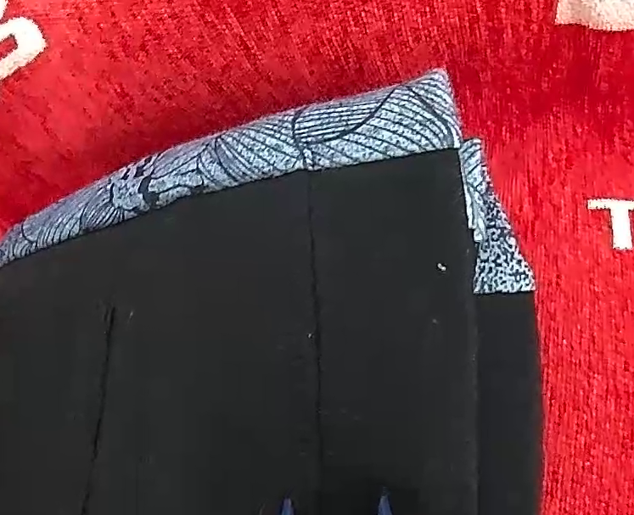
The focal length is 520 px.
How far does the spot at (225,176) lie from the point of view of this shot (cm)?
17.5 cm
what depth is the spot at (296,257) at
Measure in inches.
5.9 in
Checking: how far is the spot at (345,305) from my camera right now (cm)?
13.6 cm
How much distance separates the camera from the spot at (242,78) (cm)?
21.7 cm
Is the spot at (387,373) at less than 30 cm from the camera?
yes
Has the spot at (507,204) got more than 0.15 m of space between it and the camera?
yes
